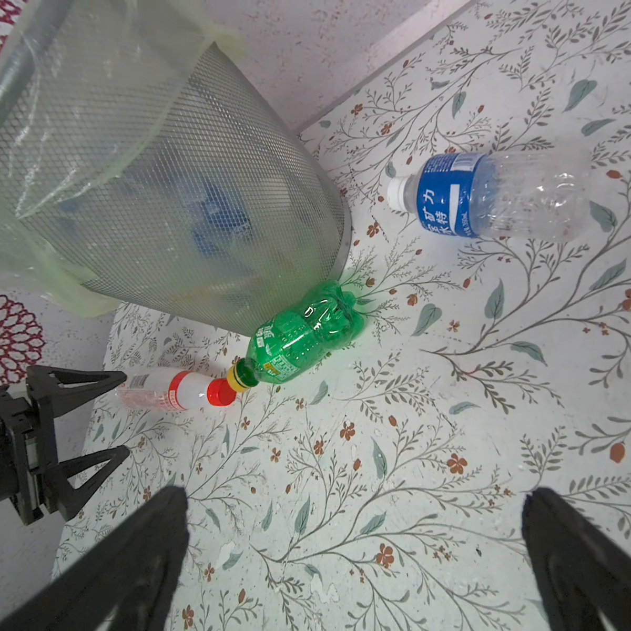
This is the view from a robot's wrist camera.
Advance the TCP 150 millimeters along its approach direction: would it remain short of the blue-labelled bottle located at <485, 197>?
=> Yes
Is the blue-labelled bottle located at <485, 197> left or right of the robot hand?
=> Right!
